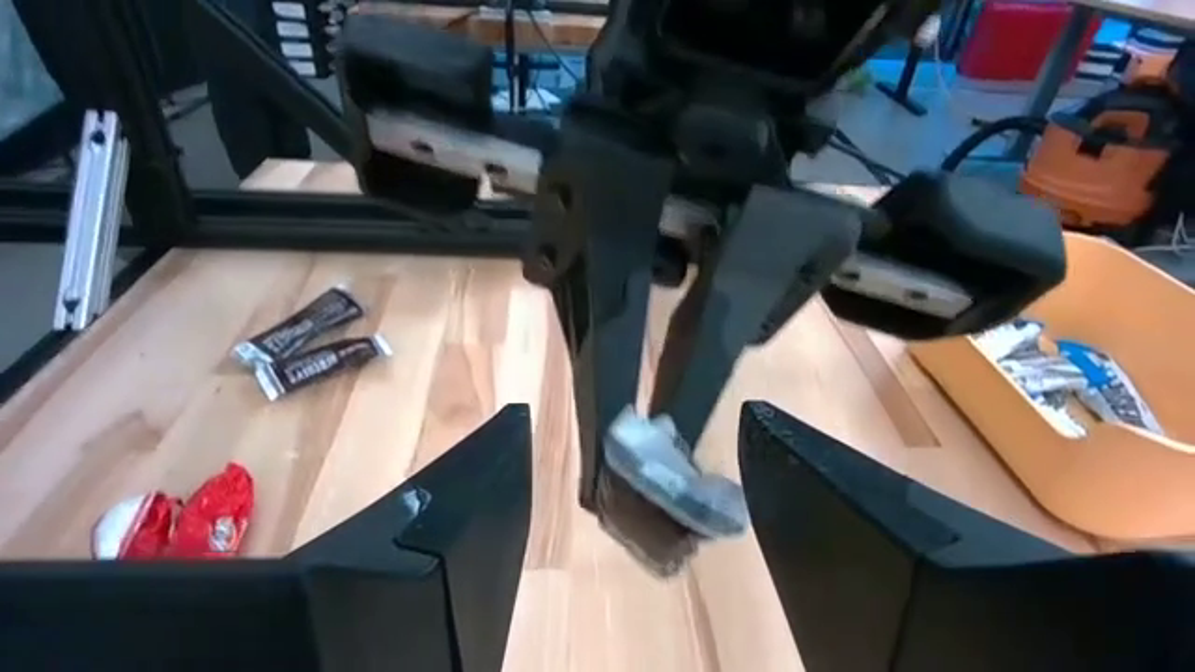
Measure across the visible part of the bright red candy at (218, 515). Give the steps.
True size: about 2.9 cm
Endpoints: (185, 504), (247, 525)
Size in the image = sqrt((247 - 185)^2 + (525 - 504)^2) = 65 px
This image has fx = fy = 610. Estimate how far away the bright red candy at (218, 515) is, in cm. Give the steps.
Depth = focal length * true size / size in the image = 610 * 2.9 / 65 = 27.2 cm
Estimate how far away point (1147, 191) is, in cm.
233.5
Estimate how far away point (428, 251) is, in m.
0.49
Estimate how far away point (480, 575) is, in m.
0.07
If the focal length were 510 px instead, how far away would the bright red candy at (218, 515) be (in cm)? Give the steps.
Depth = focal length * true size / size in the image = 510 * 2.9 / 65 = 22.8 cm
